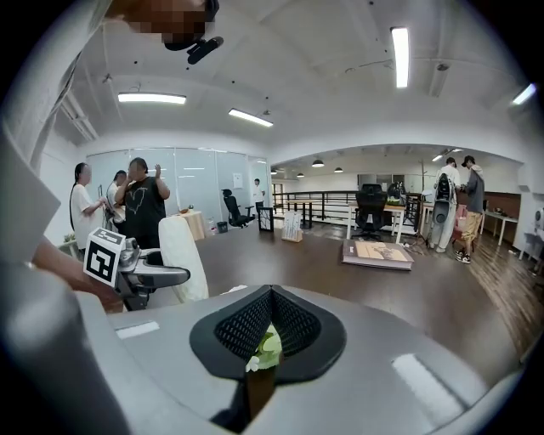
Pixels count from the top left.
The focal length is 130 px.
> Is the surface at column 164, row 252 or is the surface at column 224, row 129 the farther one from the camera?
the surface at column 224, row 129
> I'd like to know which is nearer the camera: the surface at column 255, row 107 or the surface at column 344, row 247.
the surface at column 344, row 247
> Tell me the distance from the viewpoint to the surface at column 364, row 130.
7.7 feet
